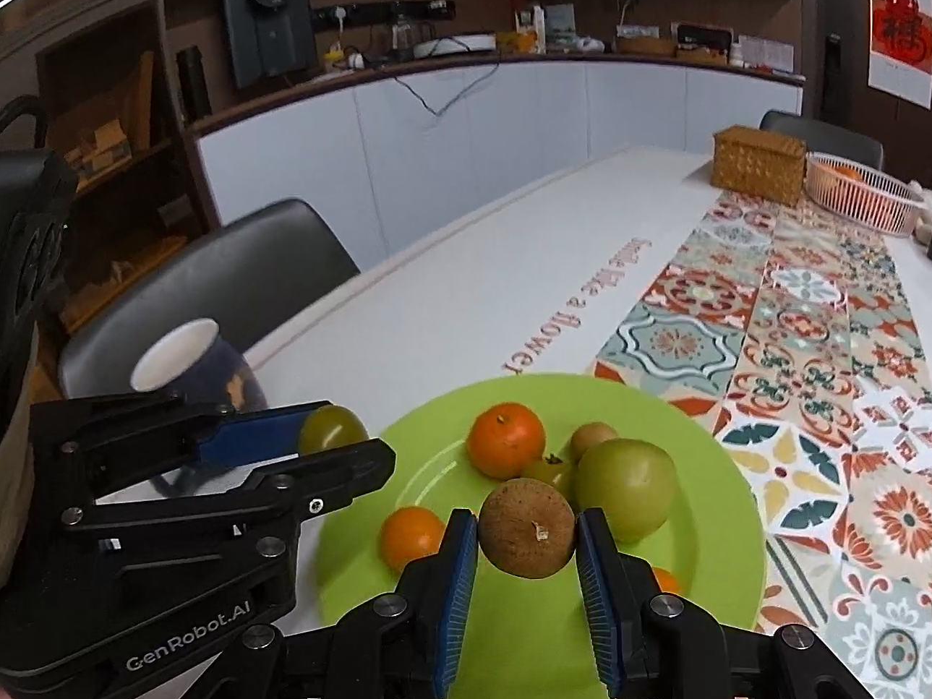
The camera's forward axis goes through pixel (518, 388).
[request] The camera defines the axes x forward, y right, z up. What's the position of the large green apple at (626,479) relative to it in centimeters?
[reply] [19.0, 4.3, -3.4]
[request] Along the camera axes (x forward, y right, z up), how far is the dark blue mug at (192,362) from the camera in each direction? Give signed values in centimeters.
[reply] [22.0, -20.8, 2.4]
